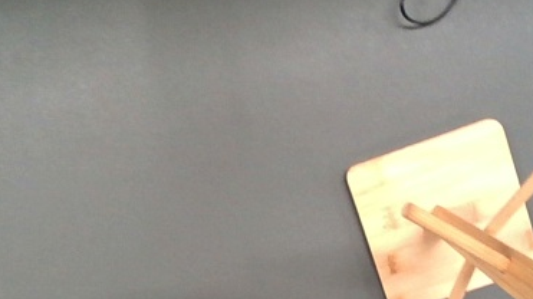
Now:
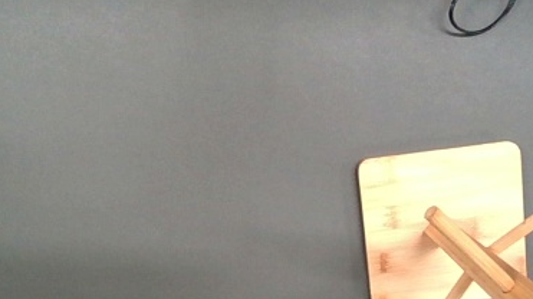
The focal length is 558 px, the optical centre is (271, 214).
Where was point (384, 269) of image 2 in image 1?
[394, 270]
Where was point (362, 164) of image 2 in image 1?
[350, 172]
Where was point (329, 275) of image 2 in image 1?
[342, 287]
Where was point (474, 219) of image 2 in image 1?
[472, 202]
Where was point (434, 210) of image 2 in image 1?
[410, 207]
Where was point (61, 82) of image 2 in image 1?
[46, 156]
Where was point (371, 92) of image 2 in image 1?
[343, 101]
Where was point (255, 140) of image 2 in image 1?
[240, 171]
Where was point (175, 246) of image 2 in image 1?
[187, 289]
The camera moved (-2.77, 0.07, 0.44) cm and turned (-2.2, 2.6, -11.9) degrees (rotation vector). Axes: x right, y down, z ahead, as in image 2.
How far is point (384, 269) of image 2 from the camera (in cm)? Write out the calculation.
Same point in image 1: (394, 270)
Lens distortion: small
With the camera's turn undone = (394, 270) rotated by (2.2, -2.6, 11.9) degrees = (356, 269)
Shift in x = 356 − 384 = -28 px
Pixels from centre = 356 − 271 = 85 px
Depth = (focal length × move right − pixels from centre × move ahead) / shift = (558 × (-2.77) − 85 × 0.44) / (-28) = (-1545.66 − 37.4) / (-28) = -1583.06 / (-28) = 56.5 cm
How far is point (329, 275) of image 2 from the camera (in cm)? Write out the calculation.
Same point in image 1: (342, 287)
Lens distortion: small
With the camera's turn undone = (342, 287) rotated by (2.2, -2.6, 11.9) degrees = (302, 276)
Shift in x = 302 − 329 = -27 px
Pixels from centre = 302 − 271 = 31 px
Depth = (focal length × move right − pixels from centre × move ahead) / shift = (558 × (-2.77) − 31 × 0.44) / (-27) = (-1545.66 − 13.64) / (-27) = -1559.3 / (-27) = 57.8 cm
